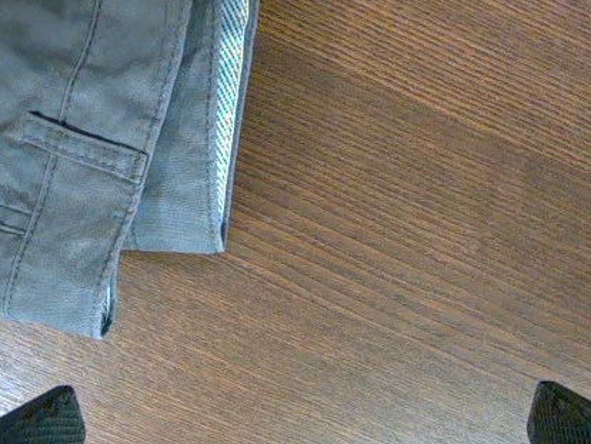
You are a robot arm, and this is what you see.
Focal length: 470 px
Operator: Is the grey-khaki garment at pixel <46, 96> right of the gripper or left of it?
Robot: left
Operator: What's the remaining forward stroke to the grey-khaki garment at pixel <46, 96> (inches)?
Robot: 4.2
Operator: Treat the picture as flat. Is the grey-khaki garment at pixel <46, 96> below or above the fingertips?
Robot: above
